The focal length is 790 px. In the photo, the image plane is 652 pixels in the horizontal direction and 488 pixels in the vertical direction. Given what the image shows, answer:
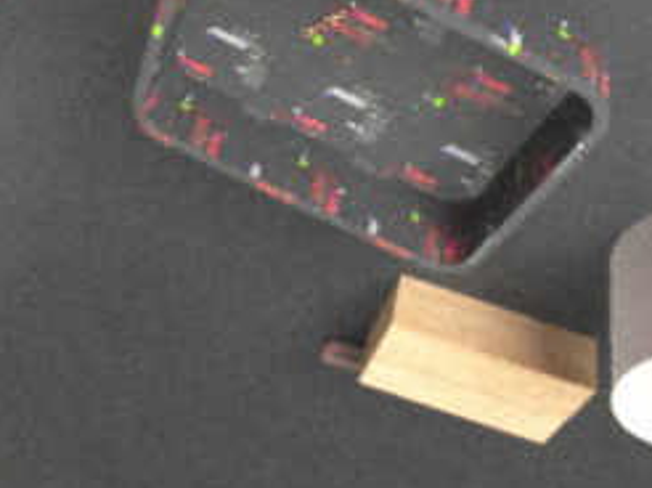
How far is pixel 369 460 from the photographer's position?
23.31 inches

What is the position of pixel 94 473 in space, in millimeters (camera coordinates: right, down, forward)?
(-218, 216, 714)

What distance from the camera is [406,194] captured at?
39.2cm

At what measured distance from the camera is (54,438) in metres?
0.681

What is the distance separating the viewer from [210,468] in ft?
2.152

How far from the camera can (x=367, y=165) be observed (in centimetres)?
39.3

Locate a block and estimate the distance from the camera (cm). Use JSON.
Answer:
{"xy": [478, 359], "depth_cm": 42.9}

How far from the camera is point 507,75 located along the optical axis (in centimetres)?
35.0

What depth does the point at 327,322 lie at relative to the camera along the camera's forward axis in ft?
1.605

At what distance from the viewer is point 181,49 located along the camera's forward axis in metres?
0.370

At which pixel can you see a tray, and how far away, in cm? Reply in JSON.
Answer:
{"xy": [372, 80], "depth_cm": 36.3}

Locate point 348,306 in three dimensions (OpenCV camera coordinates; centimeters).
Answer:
(1.3, 3.8, 47.5)
